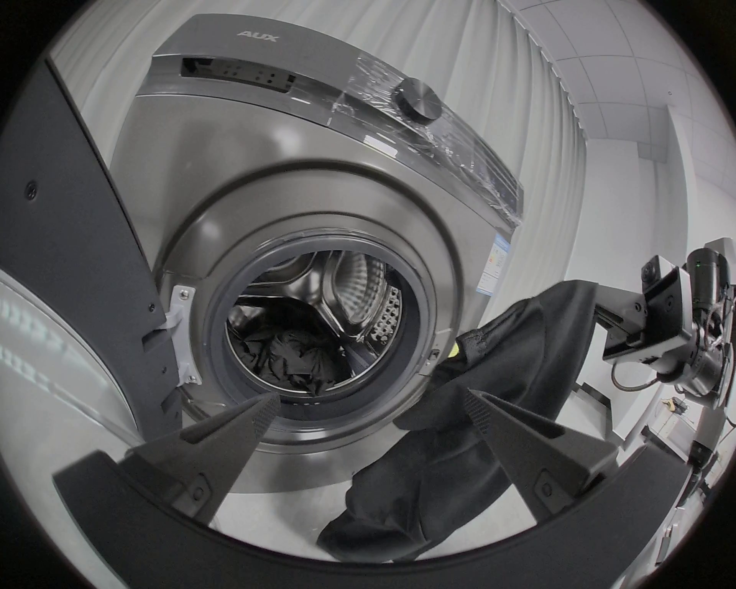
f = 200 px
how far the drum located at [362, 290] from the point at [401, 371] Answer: I'd say 31.3 cm.
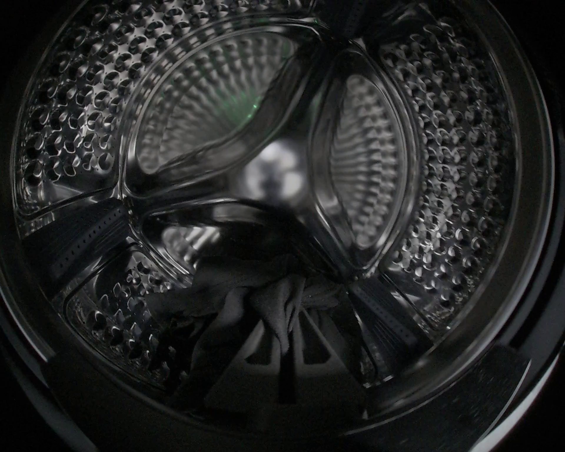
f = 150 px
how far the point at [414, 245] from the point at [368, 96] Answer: I'd say 24.0 cm.
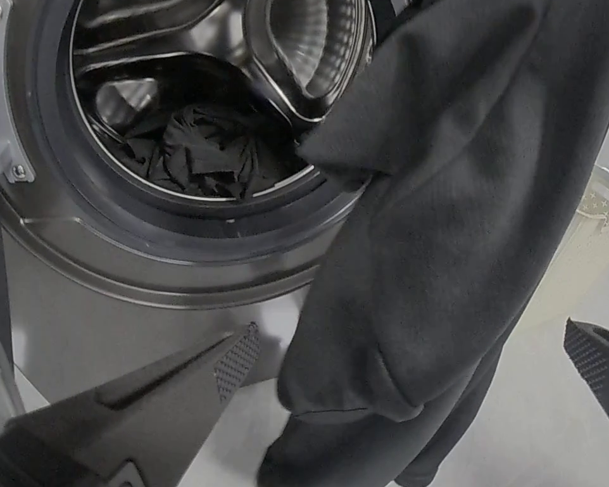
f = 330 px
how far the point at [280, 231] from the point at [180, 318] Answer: I'd say 15.6 cm.
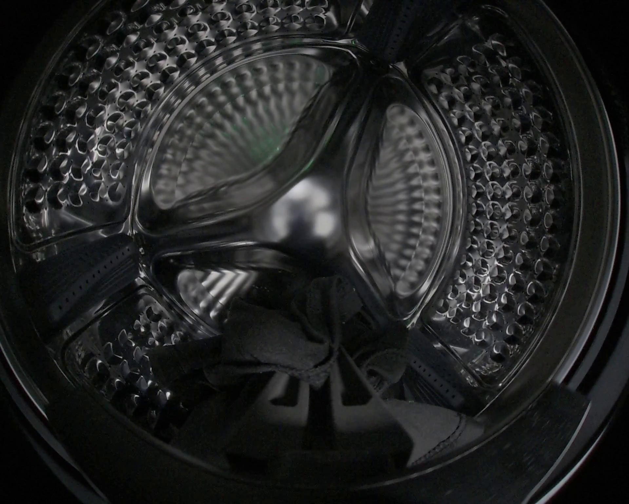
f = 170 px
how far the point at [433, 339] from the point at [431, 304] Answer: I'd say 5.7 cm.
